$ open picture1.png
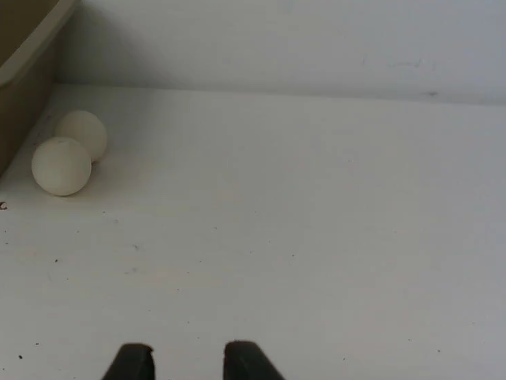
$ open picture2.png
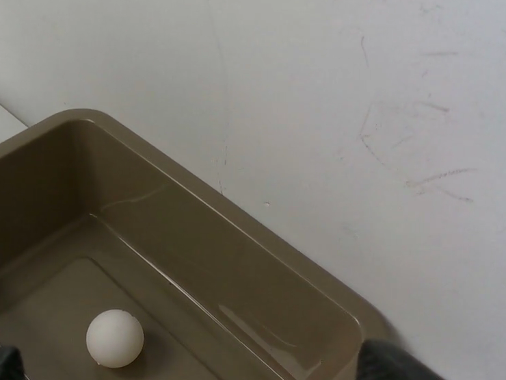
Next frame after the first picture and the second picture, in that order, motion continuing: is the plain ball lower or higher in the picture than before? Lower.
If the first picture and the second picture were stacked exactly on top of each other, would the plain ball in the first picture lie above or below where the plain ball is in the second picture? Above.
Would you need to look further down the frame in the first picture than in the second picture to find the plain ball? No.
